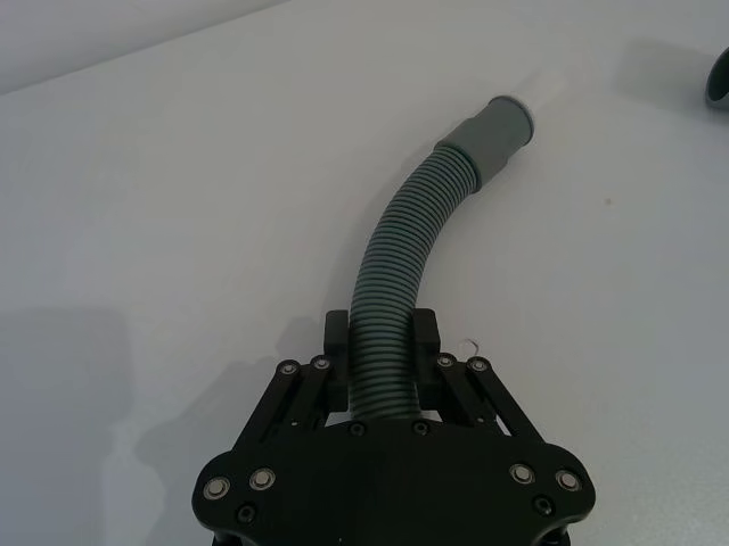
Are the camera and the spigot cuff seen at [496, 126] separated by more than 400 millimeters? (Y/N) N
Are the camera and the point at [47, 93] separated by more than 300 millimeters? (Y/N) N
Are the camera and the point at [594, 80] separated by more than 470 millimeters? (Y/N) N
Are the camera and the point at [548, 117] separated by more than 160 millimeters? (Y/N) Y
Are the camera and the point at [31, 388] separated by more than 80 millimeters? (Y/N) Y
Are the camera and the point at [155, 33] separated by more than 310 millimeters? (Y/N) N
